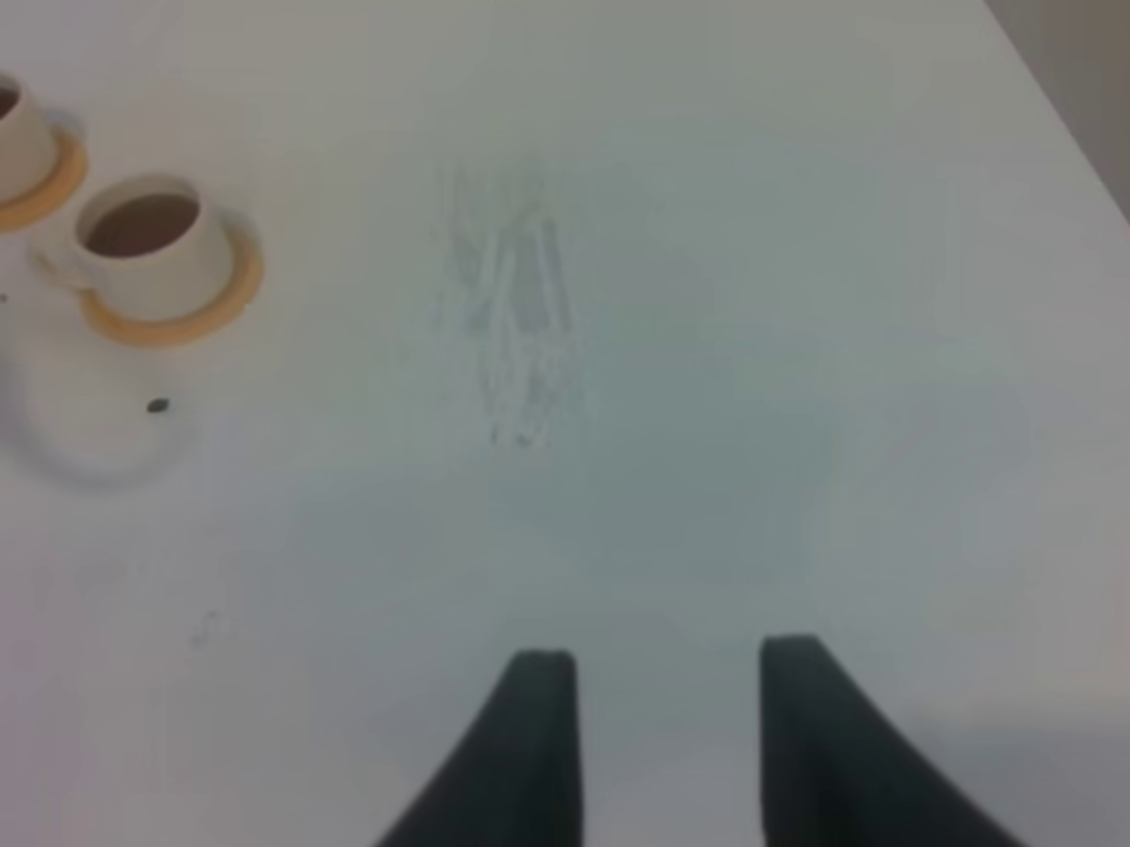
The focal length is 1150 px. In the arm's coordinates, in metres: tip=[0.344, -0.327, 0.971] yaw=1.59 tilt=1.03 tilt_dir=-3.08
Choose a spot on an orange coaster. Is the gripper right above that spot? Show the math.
Orange coaster: pixel (134, 333)
Where the gripper would land: below the picture
Gap right in the picture ≈ -0.212 m
Gap up in the picture ≈ 0.258 m
Picture right, in the arm's axes = (cos(yaw), sin(yaw)) = (cos(1.59), sin(1.59)) = (-0.019, 1.000)
Picture up, in the arm's axes = (-sin(yaw), cos(yaw)) = (-1.000, -0.019)
Move = gap right · picture right + gap up · picture up = -0.212 · (-0.019, 1.000) + 0.258 · (-1.000, -0.019) = (-0.254, -0.217) m
New position = tip + move = (0.344, -0.327) + (-0.254, -0.217) = (0.090, -0.544) m
Length of the move = √((-0.254)² + (-0.217)²) = 0.334 m
Lined up (within 0.02 m)? 0.334 ≥ 0.02, so no
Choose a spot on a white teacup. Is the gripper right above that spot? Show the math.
White teacup: pixel (150, 251)
Where the gripper would land: below the picture
Gap right in the picture ≈ -0.207 m
Gap up in the picture ≈ 0.291 m
Picture right, in the arm's axes = (cos(yaw), sin(yaw)) = (cos(1.59), sin(1.59)) = (-0.019, 1.000)
Picture up, in the arm's axes = (-sin(yaw), cos(yaw)) = (-1.000, -0.019)
Move = gap right · picture right + gap up · picture up = -0.207 · (-0.019, 1.000) + 0.291 · (-1.000, -0.019) = (-0.287, -0.213) m
New position = tip + move = (0.344, -0.327) + (-0.287, -0.213) = (0.057, -0.540) m
Length of the move = √((-0.287)² + (-0.213)²) = 0.357 m
Lined up (within 0.02 m)? 0.357 ≥ 0.02, so no
